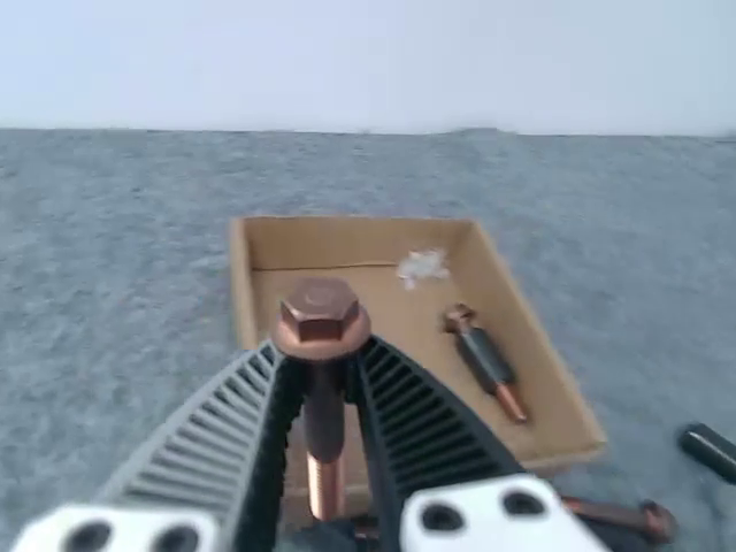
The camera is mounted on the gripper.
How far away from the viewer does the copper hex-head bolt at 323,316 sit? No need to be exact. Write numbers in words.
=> four inches
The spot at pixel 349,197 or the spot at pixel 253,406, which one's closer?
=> the spot at pixel 253,406
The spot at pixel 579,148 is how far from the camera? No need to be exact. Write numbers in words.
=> twenty inches
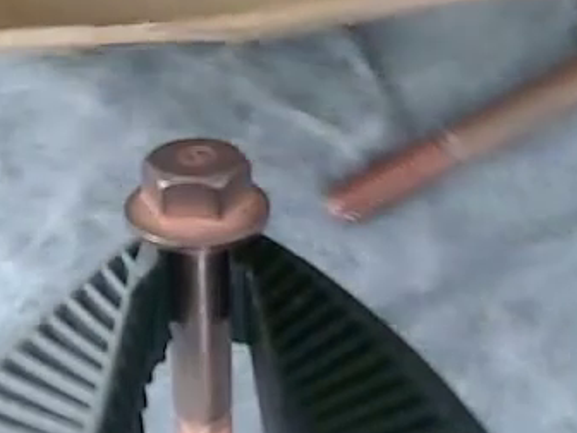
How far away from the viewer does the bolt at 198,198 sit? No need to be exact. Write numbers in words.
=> four inches
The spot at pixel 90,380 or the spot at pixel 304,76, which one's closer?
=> the spot at pixel 90,380
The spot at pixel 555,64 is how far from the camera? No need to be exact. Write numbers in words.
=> seven inches
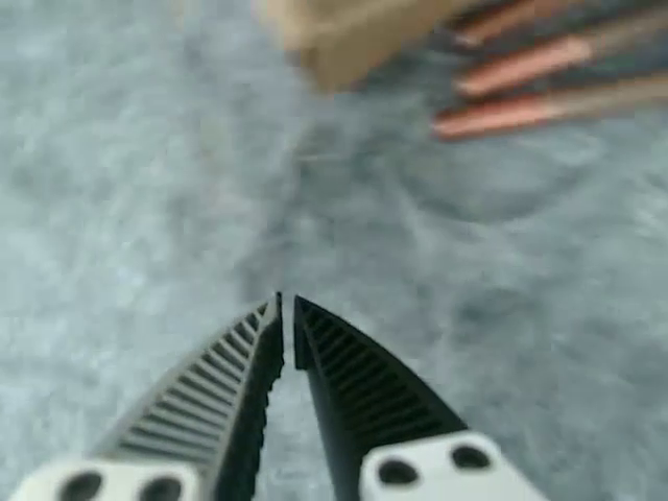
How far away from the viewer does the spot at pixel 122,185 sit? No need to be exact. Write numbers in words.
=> six inches
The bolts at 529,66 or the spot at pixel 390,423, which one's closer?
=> the spot at pixel 390,423
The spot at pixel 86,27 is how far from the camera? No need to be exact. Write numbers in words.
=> six inches
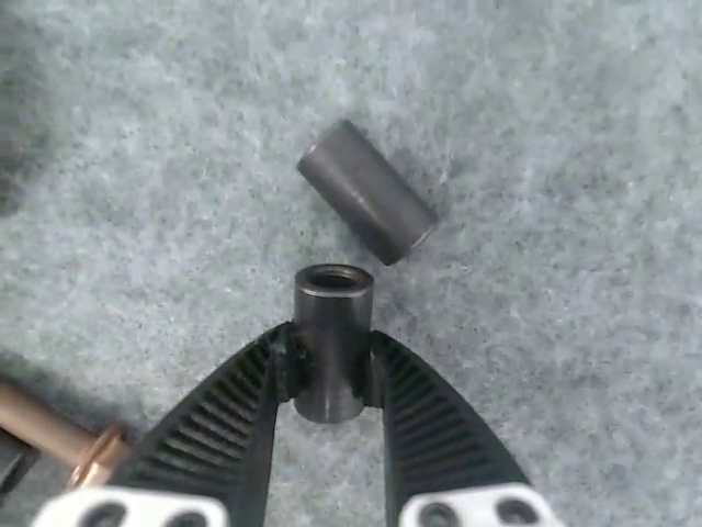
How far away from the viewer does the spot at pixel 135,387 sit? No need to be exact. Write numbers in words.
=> six inches
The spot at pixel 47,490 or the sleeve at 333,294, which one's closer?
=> the sleeve at 333,294
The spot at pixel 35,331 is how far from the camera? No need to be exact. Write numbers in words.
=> five inches
